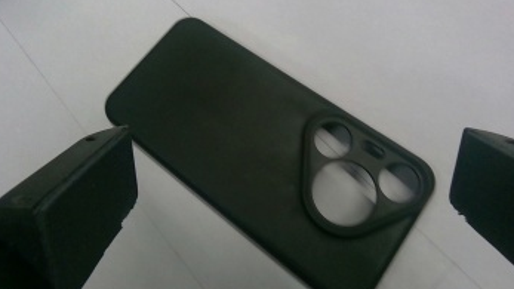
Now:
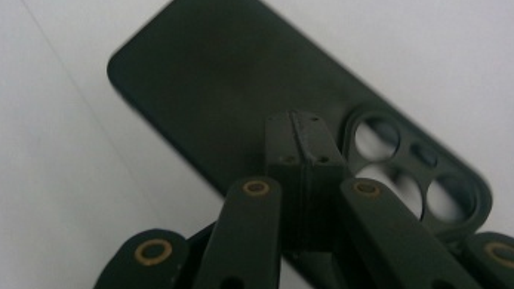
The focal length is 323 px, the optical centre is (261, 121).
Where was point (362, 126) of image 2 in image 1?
[321, 132]
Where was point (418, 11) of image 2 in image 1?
[360, 32]
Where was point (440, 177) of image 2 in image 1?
[389, 166]
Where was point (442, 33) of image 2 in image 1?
[381, 47]
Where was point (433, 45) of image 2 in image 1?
[375, 58]
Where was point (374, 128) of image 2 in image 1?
[331, 132]
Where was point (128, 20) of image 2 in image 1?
[119, 66]
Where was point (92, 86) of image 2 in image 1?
[93, 124]
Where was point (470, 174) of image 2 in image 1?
[412, 160]
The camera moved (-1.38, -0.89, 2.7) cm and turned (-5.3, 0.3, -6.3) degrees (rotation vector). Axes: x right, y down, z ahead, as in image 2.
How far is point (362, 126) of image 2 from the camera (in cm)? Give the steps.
Same point in image 1: (321, 132)
Lens distortion: small
With the camera's turn undone = (321, 132) rotated by (5.3, -0.3, 6.3) degrees = (319, 109)
Parallax in x = 319 - 362 = -43 px
Pixels from centre = 319 - 261 = 58 px
Depth = (focal length * move right - pixels from centre * move ahead) / parallax = (323 * (-1.38) - 58 * 2.7) / (-43) = (-445.74 - 156.6) / (-43) = -602.34 / (-43) = 14.0 cm
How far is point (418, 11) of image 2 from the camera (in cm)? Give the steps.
Same point in image 1: (360, 32)
Lens distortion: small
With the camera's turn undone = (360, 32) rotated by (5.3, -0.3, 6.3) degrees = (372, 11)
Parallax in x = 372 - 418 = -46 px
Pixels from centre = 372 - 261 = 111 px
Depth = (focal length * move right - pixels from centre * move ahead) / parallax = (323 * (-1.38) - 111 * 2.7) / (-46) = (-445.74 - 299.7) / (-46) = -745.44 / (-46) = 16.2 cm
